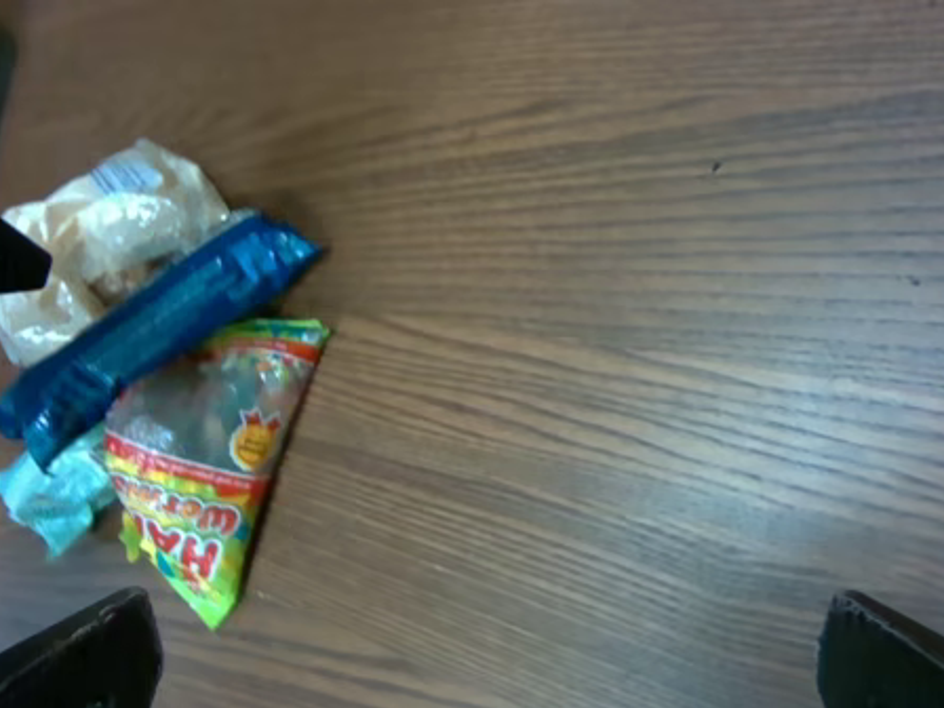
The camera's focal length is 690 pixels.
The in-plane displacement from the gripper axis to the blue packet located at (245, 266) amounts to 13 cm to the left and 3 cm down.
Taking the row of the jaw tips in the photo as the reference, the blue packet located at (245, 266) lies above it.
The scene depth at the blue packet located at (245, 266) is 37 cm.
